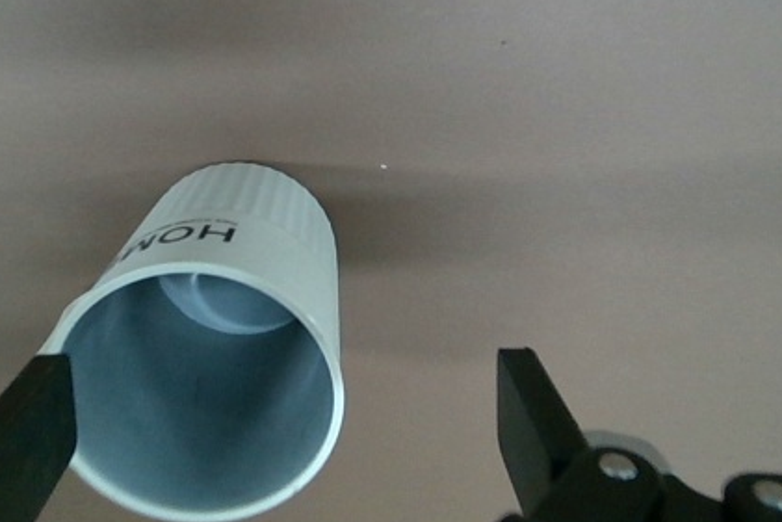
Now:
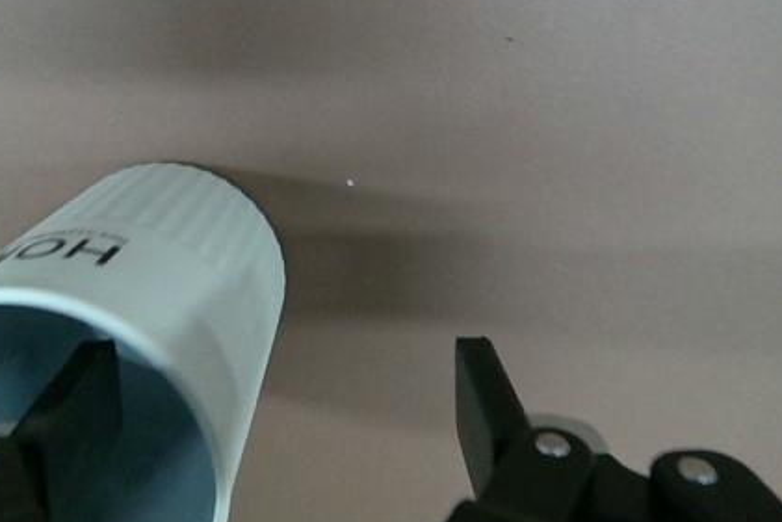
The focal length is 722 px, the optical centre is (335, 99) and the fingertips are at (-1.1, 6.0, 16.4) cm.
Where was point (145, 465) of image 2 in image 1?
[258, 396]
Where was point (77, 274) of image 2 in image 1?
[216, 250]
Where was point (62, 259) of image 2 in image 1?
[197, 240]
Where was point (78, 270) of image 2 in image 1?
[215, 247]
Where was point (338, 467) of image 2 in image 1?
[389, 398]
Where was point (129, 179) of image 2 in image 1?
[210, 177]
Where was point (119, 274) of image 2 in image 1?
[244, 248]
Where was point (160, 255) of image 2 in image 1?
[263, 233]
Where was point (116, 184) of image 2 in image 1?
[202, 182]
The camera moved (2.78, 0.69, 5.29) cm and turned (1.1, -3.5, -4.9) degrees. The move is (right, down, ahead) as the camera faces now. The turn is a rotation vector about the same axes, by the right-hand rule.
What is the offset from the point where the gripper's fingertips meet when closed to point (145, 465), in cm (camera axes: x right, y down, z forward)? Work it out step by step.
Match in image 1: (258, 396)
Lens distortion: small
With the camera's turn undone = (258, 396) rotated by (-1.1, 3.5, 4.9) degrees = (276, 405)
Shift in x = 276 - 145 = 131 px
Pixels from centre = 276 - 335 = -59 px
Depth = (focal length * move right - pixels from centre * move ahead) / shift = (722 * 2.78 - (-59) * 5.29) / 131 = (2007.16 - (-312.11)) / 131 = 2319.27 / 131 = 17.7 cm
Right of the camera = (x - centre x) * depth / focal length = (145 - 335) * 17.7 / 722 = -4.7 cm
Down from the camera = (y - centre y) * depth / focal length = (465 - 99) * 17.7 / 722 = 9.0 cm
Offset = (right, down, depth) - fingertips = (-4.7, 9.0, 17.7) - (-1.1, 6.0, 16.4) = (-3.6, 3.0, 1.3) cm
Between the fingers? no
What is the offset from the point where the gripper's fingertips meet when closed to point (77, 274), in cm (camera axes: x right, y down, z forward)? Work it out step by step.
Match in image 1: (216, 250)
Lens distortion: small
With the camera's turn undone = (216, 250) rotated by (-1.1, 3.5, 4.9) degrees = (248, 254)
Shift in x = 248 - 77 = 171 px
Pixels from centre = 248 - 335 = -87 px
Depth = (focal length * move right - pixels from centre * move ahead) / shift = (722 * 2.78 - (-87) * 5.29) / 171 = (2007.16 - (-460.23)) / 171 = 2467.39 / 171 = 14.4 cm
Right of the camera = (x - centre x) * depth / focal length = (77 - 335) * 14.4 / 722 = -5.1 cm
Down from the camera = (y - centre y) * depth / focal length = (274 - 99) * 14.4 / 722 = 3.5 cm
Offset = (right, down, depth) - fingertips = (-5.1, 3.5, 14.4) - (-1.1, 6.0, 16.4) = (-4.0, -2.5, -2.0) cm
Between the fingers? no
